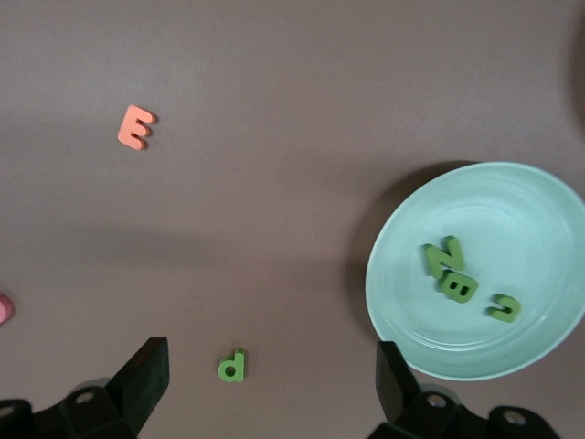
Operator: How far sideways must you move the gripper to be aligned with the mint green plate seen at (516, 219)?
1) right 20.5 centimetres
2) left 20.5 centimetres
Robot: 1) right 20.5 centimetres
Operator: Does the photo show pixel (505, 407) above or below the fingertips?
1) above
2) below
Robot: 2) below
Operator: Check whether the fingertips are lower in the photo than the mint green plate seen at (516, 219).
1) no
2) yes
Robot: 2) yes
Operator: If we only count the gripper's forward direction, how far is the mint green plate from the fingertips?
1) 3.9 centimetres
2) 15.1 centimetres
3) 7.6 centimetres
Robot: 2) 15.1 centimetres
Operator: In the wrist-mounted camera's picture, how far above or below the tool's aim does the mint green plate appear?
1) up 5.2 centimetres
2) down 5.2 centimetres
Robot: 1) up 5.2 centimetres
